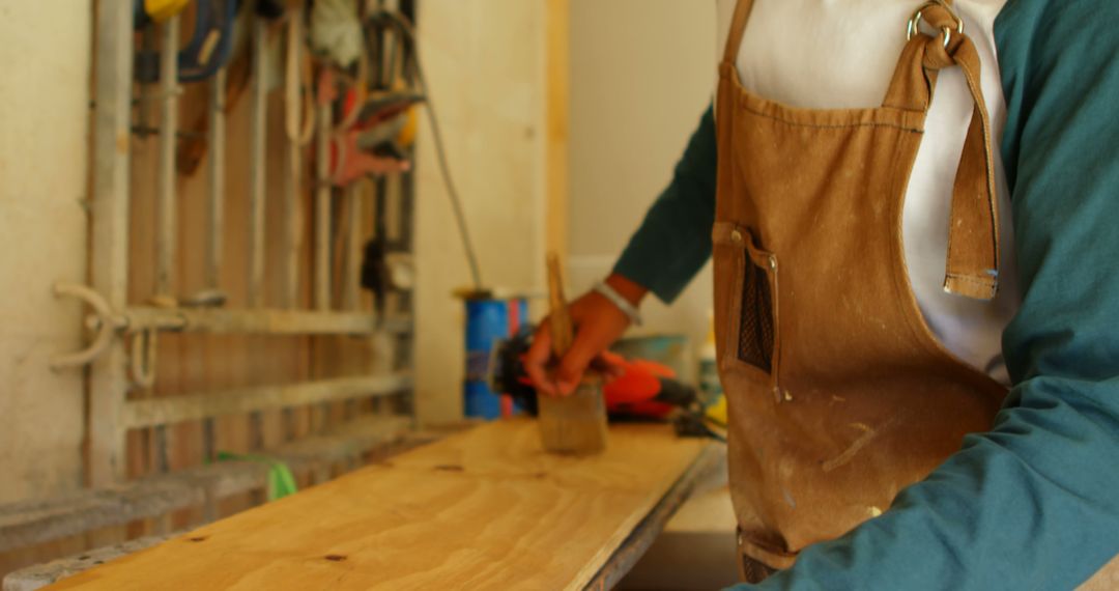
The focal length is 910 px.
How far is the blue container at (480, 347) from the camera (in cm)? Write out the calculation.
Edge pixels: (493, 296), (493, 419)
Real span ≈ 33.7 cm
Apparent span = 419 - 296 = 123 px
Distance from the camera = focal length × real span / apparent span = 910 × 33.7 / 123 = 249.3 cm
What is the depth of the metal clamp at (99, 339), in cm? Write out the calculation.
Edge pixels: (72, 282), (72, 368)
Real span ≈ 13.2 cm
Apparent span = 368 - 282 = 86 px
Distance from the camera = focal length × real span / apparent span = 910 × 13.2 / 86 = 139.7 cm
